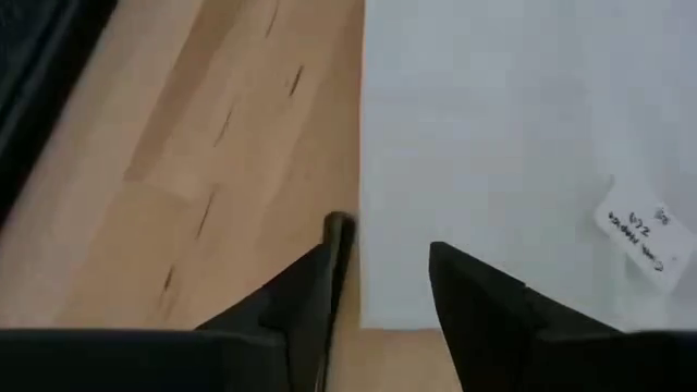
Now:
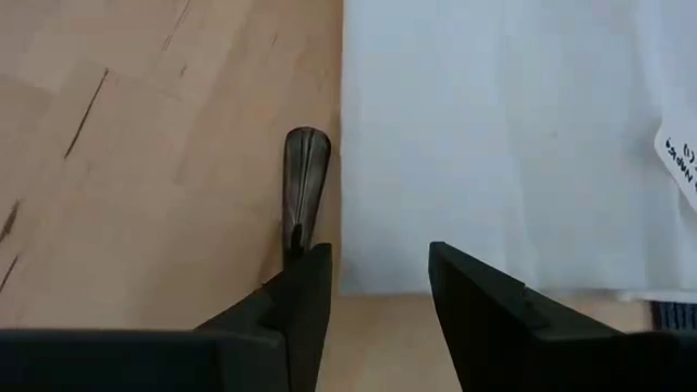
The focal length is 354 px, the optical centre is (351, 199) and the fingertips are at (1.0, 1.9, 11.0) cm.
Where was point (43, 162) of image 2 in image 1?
[183, 244]
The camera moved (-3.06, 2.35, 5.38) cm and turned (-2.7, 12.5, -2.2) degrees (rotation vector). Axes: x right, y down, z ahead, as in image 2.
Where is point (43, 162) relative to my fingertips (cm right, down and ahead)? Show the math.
Same point in image 1: (183, 244)
Lens distortion: small
Without the rotation = (183, 244) rotated by (2.7, -12.5, 2.2) degrees = (75, 223)
Parallax in y = 223 - 162 = 61 px
Pixels from centre = 223 - 199 = 24 px
Depth = (focal length × move down - pixels from centre × move ahead) / parallax = (354 × 2.35 - 24 × 5.38) / 61 = (831.9 - 129.12) / 61 = 702.78 / 61 = 11.5 cm
Right of the camera ≈ -10.2 cm
Down from the camera ≈ -1.2 cm
From the fingertips = (right, down, depth) - fingertips = (-10.2, -1.2, 11.5) - (1.0, 1.9, 11.0) = (-11.2, -3.1, 0.5) cm
Between the fingers? no
